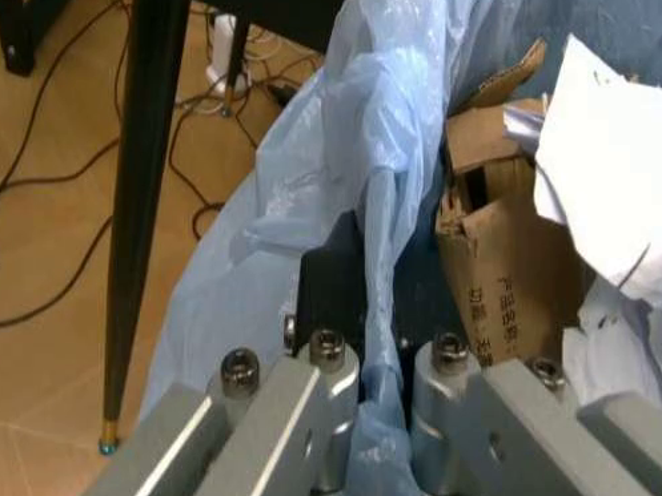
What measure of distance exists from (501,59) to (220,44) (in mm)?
1234

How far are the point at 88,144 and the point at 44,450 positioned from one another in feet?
1.922

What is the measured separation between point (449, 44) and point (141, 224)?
16.75 inches

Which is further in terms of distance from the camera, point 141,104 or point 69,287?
point 69,287

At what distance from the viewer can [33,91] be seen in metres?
1.120

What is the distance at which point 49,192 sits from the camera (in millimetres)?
998

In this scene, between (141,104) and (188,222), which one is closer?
(141,104)

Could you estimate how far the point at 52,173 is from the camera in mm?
1023

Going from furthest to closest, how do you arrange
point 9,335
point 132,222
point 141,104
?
point 9,335, point 132,222, point 141,104

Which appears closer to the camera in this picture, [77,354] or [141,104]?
[141,104]

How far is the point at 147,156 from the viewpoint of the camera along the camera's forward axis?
1.409 ft

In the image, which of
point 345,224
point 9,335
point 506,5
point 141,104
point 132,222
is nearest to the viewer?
point 345,224

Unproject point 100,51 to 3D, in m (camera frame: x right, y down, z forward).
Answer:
(-0.679, -0.436, 1.255)

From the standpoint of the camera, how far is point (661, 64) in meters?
0.161

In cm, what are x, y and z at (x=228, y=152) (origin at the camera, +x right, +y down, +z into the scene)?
(-29.2, -20.6, 122.9)

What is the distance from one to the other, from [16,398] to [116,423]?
0.215 meters

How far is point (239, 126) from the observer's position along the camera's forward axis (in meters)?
1.291

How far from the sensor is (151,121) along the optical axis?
408mm

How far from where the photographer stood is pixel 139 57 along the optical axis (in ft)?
1.197

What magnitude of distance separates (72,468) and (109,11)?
1070 millimetres

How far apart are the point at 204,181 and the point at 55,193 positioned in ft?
1.133

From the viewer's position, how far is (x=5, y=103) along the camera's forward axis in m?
1.076

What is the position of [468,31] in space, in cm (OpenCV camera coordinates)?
(4.7, -5.6, 14.6)
